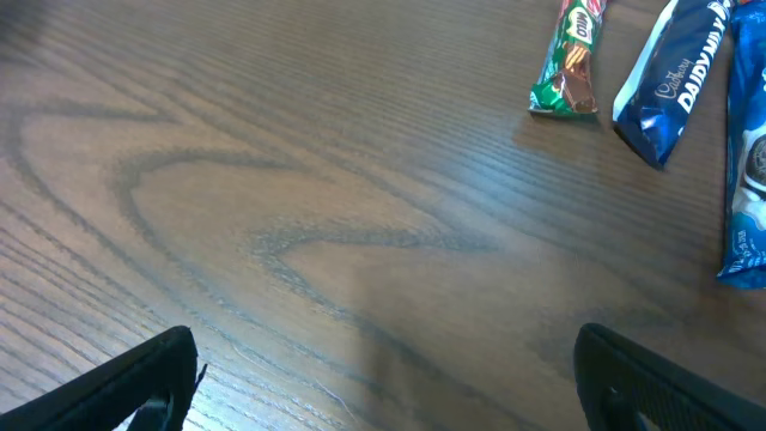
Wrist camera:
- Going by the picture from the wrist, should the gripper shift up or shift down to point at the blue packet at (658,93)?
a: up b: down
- a
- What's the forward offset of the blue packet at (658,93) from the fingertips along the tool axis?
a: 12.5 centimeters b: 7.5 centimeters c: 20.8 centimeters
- a
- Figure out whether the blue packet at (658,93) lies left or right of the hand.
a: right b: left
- a
